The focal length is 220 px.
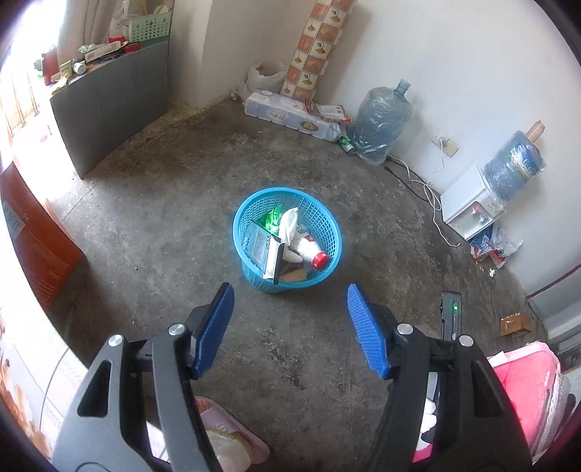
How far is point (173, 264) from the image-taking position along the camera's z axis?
0.584 metres

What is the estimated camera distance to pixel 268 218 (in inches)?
21.92

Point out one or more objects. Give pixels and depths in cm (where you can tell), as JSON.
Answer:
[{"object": "white bottle", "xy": [309, 249], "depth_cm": 50.8}, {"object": "light-blue latticed basket", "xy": [287, 247]}]

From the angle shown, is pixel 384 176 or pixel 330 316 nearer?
pixel 330 316

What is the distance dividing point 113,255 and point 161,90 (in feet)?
2.493

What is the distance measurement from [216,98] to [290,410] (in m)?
1.389

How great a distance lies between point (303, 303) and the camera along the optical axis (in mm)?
643

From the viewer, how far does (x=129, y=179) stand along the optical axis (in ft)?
2.178

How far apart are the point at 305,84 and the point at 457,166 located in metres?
1.035

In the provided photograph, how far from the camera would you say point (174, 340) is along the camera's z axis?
0.232 ft

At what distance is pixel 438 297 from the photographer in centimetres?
82.1

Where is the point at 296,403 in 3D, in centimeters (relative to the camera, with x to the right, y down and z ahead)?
(1.3, 47.4, 48.3)

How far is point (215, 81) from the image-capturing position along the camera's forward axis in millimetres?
909

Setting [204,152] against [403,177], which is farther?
[403,177]

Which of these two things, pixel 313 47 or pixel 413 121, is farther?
pixel 413 121

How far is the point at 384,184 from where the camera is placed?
107.4cm

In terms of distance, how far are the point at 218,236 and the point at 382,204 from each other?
743mm

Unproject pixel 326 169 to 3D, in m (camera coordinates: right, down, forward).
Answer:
(0.159, -0.280, 0.984)
